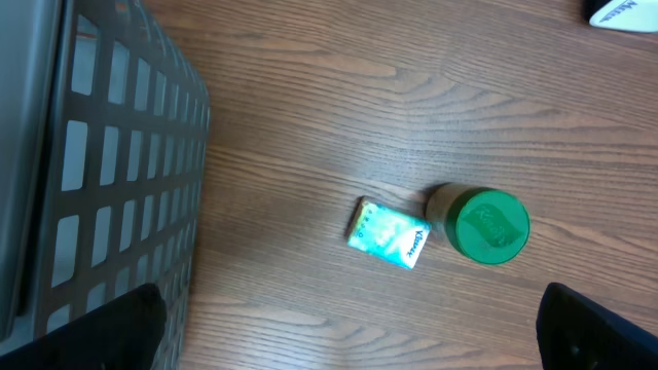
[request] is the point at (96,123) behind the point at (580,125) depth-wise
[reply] No
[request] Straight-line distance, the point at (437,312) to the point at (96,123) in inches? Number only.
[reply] 14.4
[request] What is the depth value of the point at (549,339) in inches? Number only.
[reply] 3.5
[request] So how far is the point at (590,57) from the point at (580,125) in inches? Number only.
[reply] 2.9
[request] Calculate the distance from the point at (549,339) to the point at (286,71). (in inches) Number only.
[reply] 12.8
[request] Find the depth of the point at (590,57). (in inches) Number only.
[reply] 14.1
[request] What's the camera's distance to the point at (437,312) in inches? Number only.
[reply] 14.8
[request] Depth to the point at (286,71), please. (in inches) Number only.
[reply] 13.8
